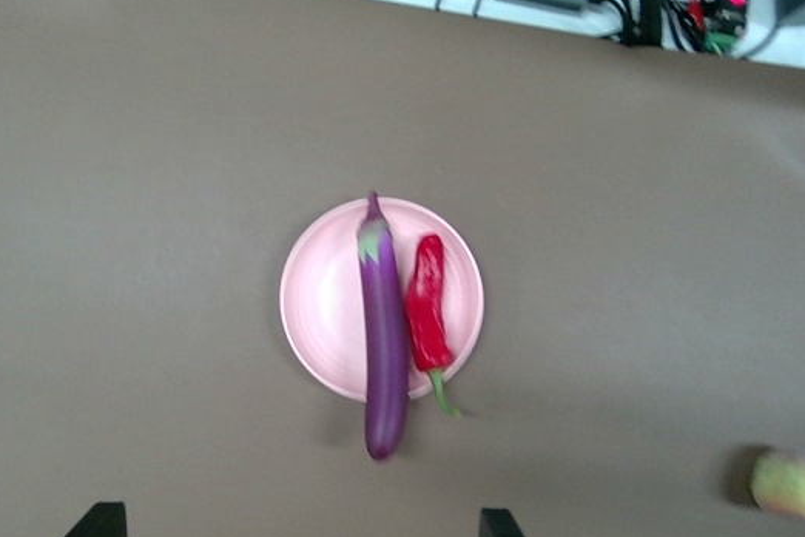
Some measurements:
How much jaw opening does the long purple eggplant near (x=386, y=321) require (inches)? Around 1.5 inches.
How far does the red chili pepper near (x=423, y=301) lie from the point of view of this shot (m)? Around 0.567 meters.
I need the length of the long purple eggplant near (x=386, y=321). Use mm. Around 235 millimeters.
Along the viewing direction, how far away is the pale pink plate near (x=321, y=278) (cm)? Around 60.9 centimeters.
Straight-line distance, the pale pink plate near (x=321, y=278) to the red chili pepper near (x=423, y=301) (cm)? Around 10.9 centimeters.
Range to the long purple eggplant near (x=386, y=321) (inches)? Around 22.0 inches.
